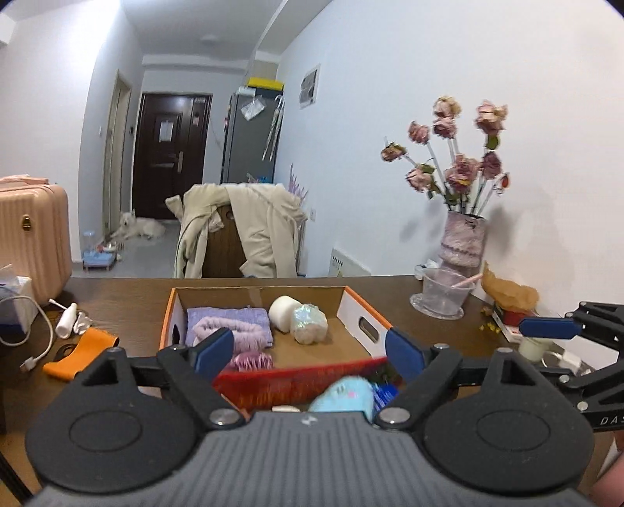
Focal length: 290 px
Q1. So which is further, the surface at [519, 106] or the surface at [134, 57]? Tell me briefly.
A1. The surface at [134, 57].

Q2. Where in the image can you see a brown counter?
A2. [390, 289]

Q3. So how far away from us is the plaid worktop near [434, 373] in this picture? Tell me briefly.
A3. No plaid worktop in view, so I can't say.

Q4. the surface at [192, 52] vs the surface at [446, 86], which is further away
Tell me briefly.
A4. The surface at [192, 52], it's more distant.

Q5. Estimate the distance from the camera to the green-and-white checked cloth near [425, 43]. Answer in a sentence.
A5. The camera can't see the green-and-white checked cloth from here.

